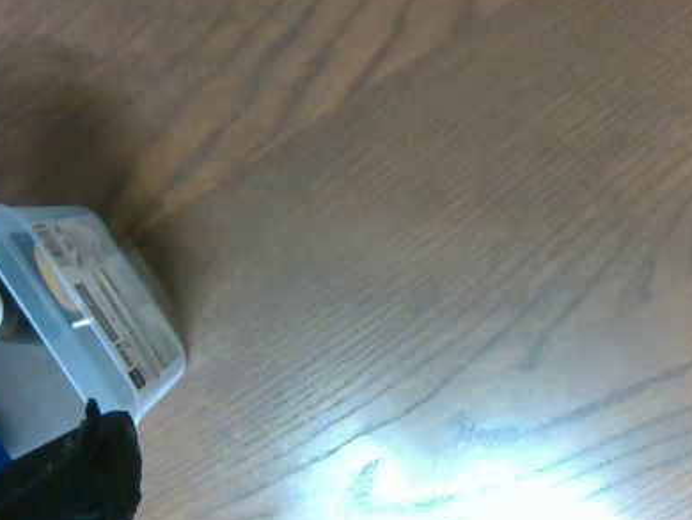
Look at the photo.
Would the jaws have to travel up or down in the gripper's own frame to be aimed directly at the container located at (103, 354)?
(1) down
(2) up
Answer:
1
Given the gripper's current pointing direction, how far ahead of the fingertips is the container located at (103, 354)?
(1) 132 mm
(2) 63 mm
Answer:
1
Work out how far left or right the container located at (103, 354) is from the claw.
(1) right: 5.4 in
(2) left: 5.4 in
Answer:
2
